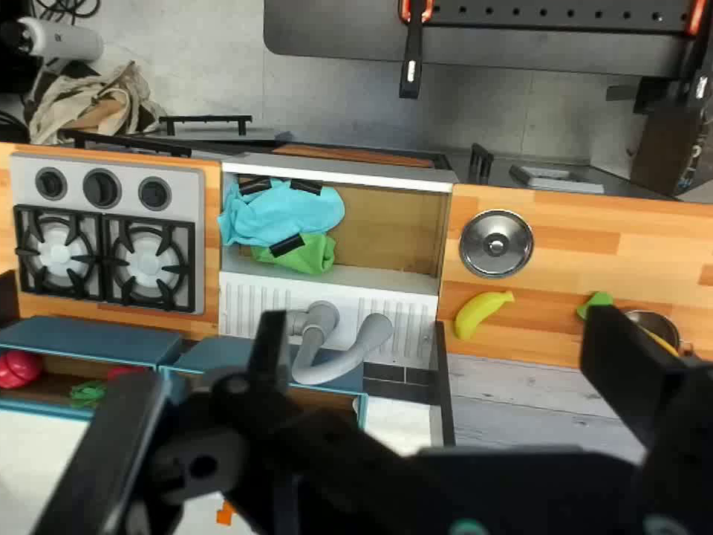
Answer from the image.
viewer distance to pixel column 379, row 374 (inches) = 31.9
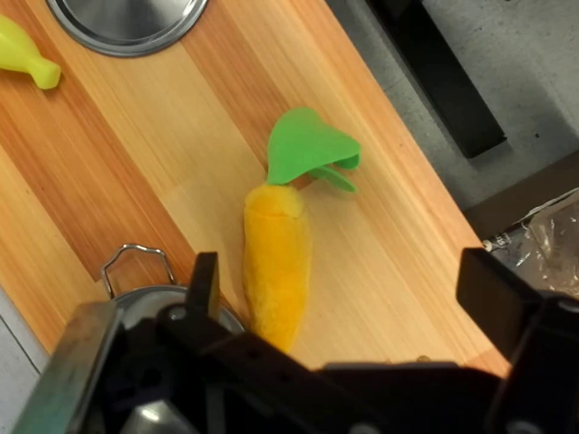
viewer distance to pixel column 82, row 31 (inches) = 9.9
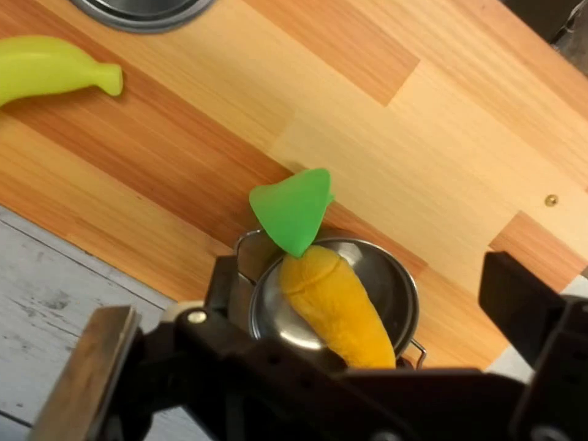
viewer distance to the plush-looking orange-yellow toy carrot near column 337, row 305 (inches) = 9.9
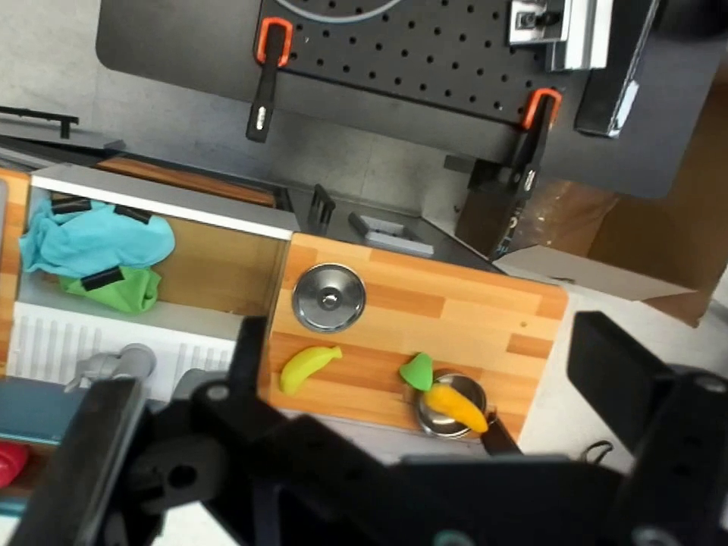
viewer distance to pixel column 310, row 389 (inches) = 30.8
